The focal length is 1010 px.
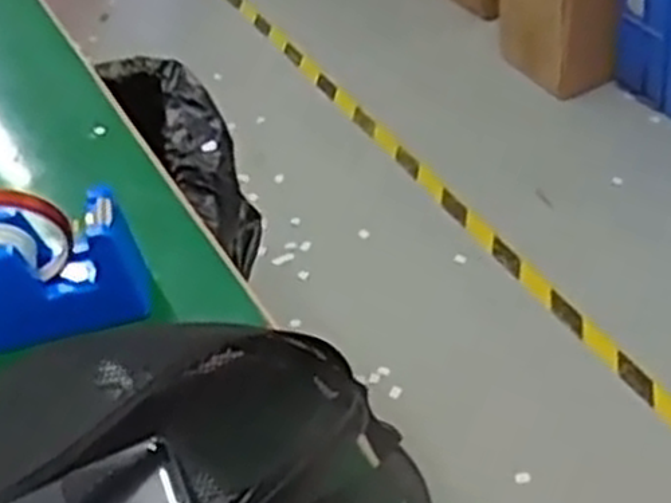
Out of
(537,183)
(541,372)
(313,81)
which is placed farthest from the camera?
(313,81)

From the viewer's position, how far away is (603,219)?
1831 mm

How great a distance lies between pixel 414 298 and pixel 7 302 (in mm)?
1071

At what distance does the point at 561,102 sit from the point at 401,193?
0.435 metres

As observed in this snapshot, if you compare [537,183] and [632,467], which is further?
[537,183]

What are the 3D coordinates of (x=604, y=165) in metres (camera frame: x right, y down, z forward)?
(0.494, -0.158, 1.829)

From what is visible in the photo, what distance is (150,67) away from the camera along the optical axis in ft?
4.051

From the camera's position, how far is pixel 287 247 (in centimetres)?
177.0

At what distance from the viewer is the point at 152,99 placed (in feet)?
3.913

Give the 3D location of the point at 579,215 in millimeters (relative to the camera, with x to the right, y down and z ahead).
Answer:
(452, -67, 1850)

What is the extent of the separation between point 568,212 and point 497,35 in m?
0.560

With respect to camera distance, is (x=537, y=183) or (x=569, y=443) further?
(x=537, y=183)

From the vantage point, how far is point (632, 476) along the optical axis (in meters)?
1.328

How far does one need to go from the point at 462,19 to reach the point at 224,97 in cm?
58.9

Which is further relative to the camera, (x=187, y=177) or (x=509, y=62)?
(x=509, y=62)

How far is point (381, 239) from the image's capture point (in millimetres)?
1770

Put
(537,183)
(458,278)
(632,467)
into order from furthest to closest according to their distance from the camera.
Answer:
(537,183) > (458,278) > (632,467)

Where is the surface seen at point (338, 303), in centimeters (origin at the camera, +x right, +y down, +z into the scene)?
(0.6, 8.6, 166.3)

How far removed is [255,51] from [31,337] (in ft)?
5.410

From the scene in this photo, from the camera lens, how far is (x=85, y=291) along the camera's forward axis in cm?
64.3

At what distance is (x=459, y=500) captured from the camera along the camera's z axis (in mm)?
1325

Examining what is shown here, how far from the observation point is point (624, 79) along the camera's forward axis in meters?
1.955

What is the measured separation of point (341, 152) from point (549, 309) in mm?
595
